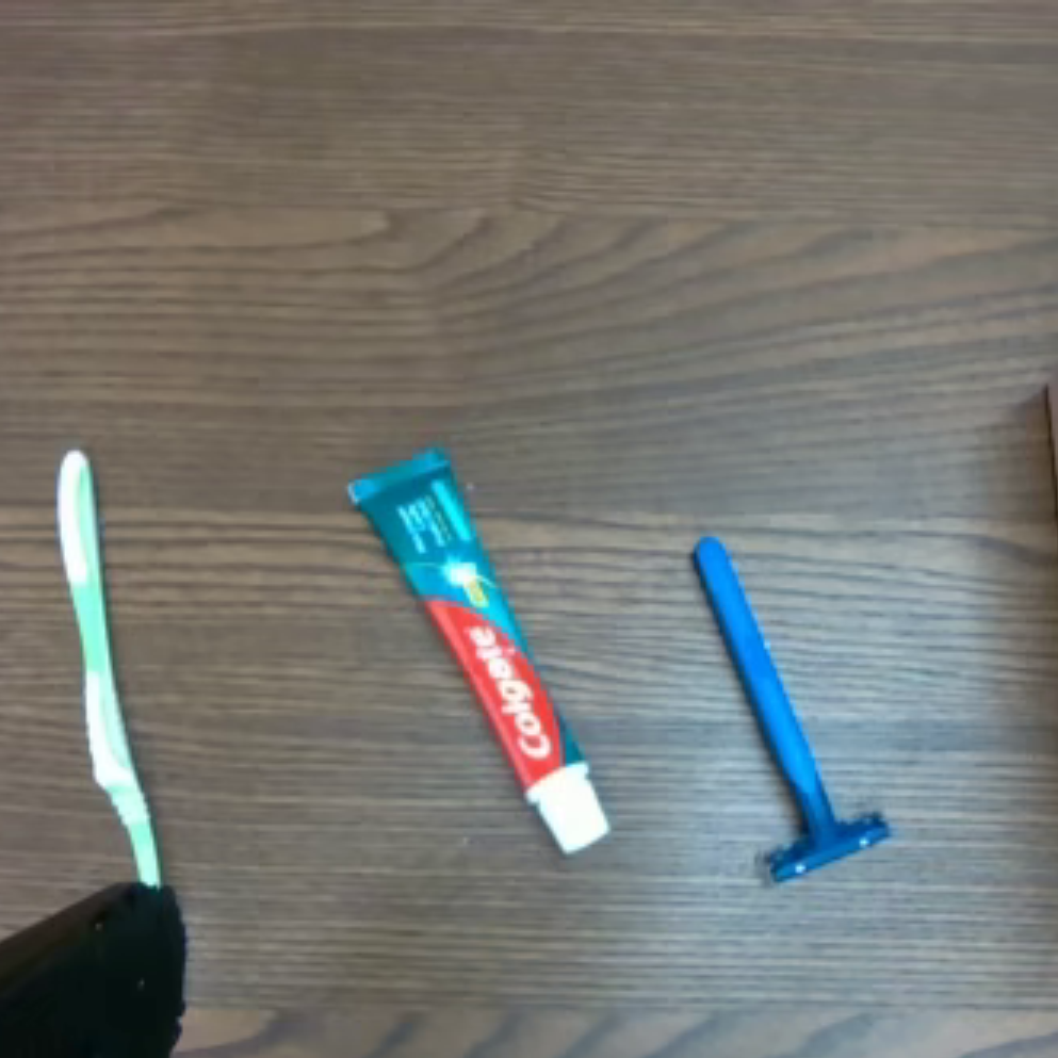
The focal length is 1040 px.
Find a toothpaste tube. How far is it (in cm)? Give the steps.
Pixel: (407, 497)
Edges: (393, 466), (583, 846)
Size in the image = √((583 − 393)² + (846 − 466)²) = 425 px
Actual size ≈ 14.4 cm
Distance = focal length × actual size ÷ size in the image = 1040 × 14.4 ÷ 425 = 35.2 cm
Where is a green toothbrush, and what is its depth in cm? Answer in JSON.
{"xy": [75, 477], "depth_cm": 35.2}
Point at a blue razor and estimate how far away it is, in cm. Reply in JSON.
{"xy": [835, 835], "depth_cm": 32.9}
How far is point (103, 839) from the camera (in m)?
0.33
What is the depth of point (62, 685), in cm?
33.8
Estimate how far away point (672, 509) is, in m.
0.36
